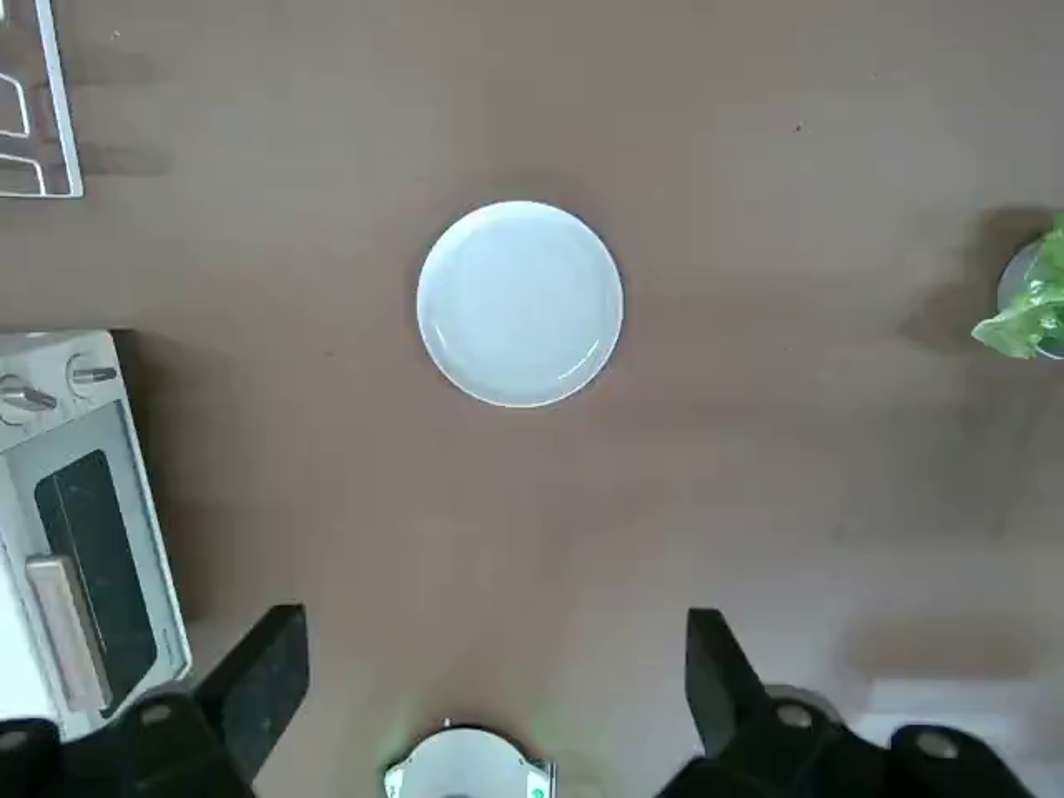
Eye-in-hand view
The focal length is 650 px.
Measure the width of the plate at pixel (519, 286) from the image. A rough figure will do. ~0.18 m.
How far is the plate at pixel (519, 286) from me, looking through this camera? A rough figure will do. ~0.58 m.
